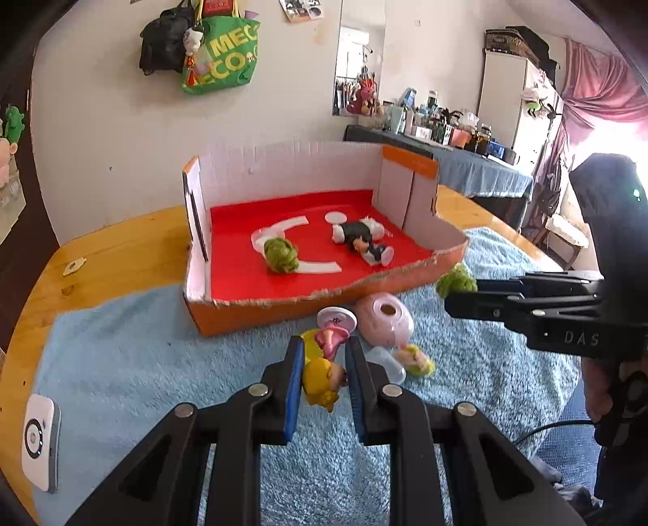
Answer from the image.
1. If you stretched a string from point (440, 90) straight to point (508, 158), how long would it be in inches? Roughly is fine. Digits only.
26
2. If you stretched a string from point (236, 310) straight to point (177, 201), how long would it be in inches? Roughly is fine. Digits only.
48
3. If you stretched a string from point (455, 99) straight to point (365, 431), how long would it be in inches? Roughly is fine. Digits only.
80
4. which one is more distant point (236, 310) or point (508, 158)
point (508, 158)
5. What depth does the camera see point (452, 127) at in inches? Roughly is fine. Digits only.
44
6. Camera-to-point (440, 90) range in inches? Roughly is fine. Digits only.
46
7. Is point (177, 201) more in the foreground than point (455, 99)?
yes
